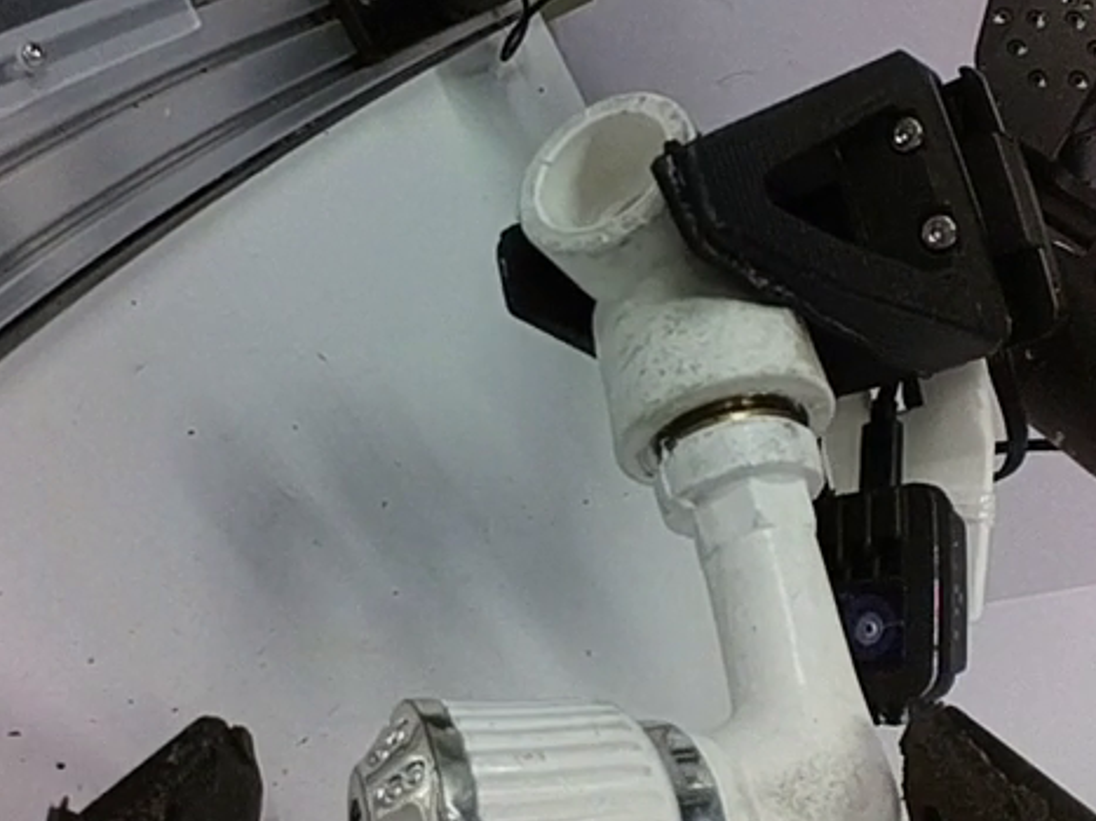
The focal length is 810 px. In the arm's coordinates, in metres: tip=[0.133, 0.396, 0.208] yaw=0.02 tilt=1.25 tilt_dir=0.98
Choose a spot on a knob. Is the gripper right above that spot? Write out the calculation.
Knob: pixel (524, 819)
Where the gripper would land: (592, 767)
Gap right in the picture ≈ -0.024 m
Gap up in the picture ≈ -0.004 m
Picture right, in the arm's axes = (cos(yaw), sin(yaw)) = (cos(0.02), sin(0.02)) = (1.000, 0.020)
Picture up, in the arm's axes = (-sin(yaw), cos(yaw)) = (-0.020, 1.000)
Move = gap right × picture right + gap up × picture up = -0.024 × (1.000, 0.020) + (-0.004) × (-0.020, 1.000) = (-0.024, -0.004) m
New position = tip + move = (0.133, 0.396) + (-0.024, -0.004) = (0.109, 0.392) m
Length of the move = √((-0.024)² + (-0.004)²) = 0.024 m
Lined up (within 0.02 m)? 0.024 ≥ 0.02, so no
